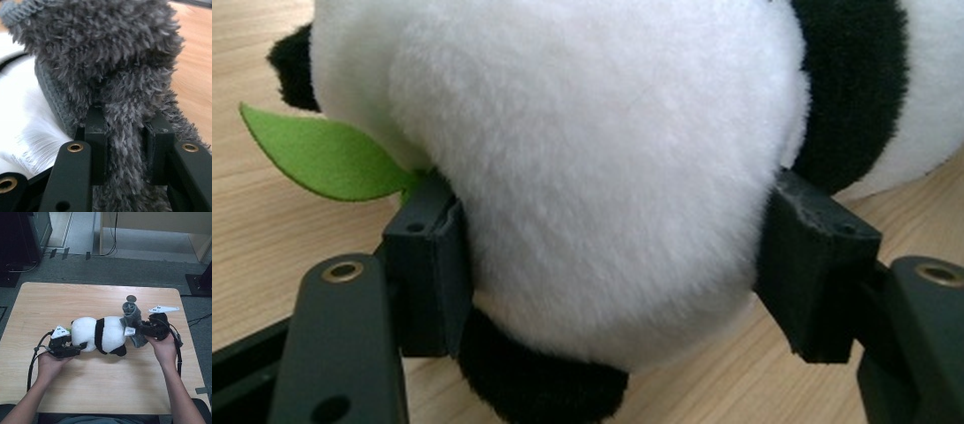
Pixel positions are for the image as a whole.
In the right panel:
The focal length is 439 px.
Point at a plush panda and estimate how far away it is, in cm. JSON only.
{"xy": [590, 142], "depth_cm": 8.7}
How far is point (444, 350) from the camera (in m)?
0.07
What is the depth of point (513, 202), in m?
0.08
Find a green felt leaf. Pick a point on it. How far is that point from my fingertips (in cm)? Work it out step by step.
Where the fingertips would meet: pixel (602, 189), depth ≈ 11.2 cm
Green felt leaf: pixel (323, 154), depth ≈ 12.0 cm
Ahead = object depth - fingertip depth = 12.0 - 11.2 = 0.8 cm
Right of the fingertips ≈ -7.6 cm
Down from the fingertips ≈ -1.0 cm
Total distance = √(ahead² + right² + down²) = √(0.8² + (-7.6)² + (-1.0)²) = 7.7 cm
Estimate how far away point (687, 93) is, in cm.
8.9
